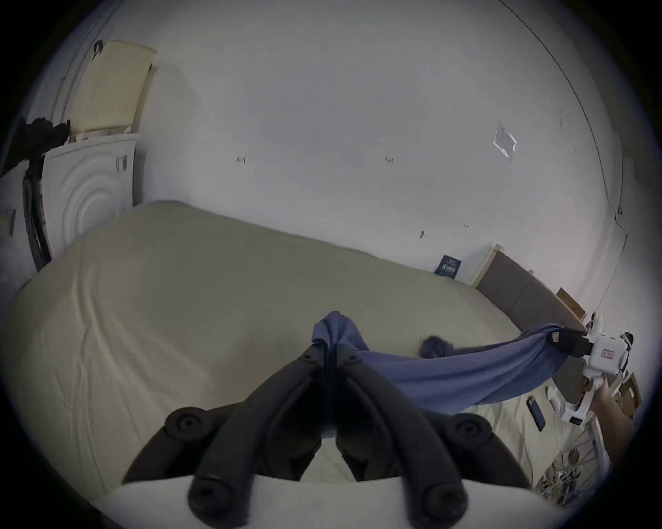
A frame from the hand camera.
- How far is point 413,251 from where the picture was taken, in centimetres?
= 105.1
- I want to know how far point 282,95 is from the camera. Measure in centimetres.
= 62.2
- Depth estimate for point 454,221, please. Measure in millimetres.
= 978
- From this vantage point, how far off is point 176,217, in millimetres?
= 623
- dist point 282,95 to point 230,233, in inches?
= 25.2
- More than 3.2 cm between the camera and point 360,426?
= Yes
